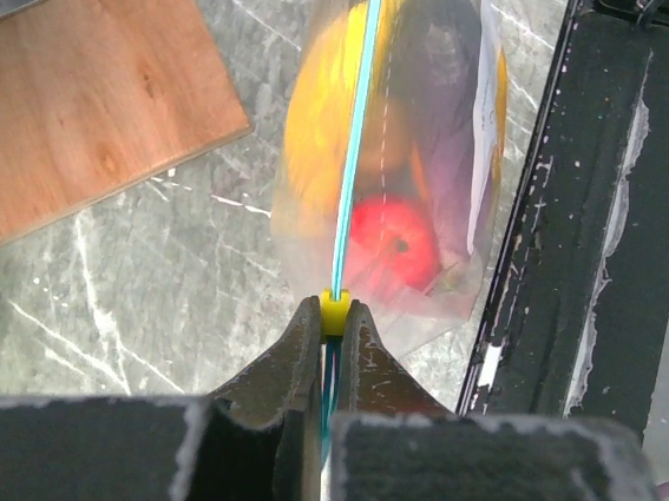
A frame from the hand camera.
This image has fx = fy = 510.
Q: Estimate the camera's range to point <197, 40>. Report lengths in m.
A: Maybe 0.401 m.
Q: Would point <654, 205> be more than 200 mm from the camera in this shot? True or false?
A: true
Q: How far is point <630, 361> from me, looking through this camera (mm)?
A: I'd estimate 341 mm.
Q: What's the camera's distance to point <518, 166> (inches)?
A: Point <518, 166> sits about 14.8 in away.
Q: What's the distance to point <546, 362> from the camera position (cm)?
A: Maybe 34.7 cm.
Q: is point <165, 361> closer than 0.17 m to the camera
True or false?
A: false
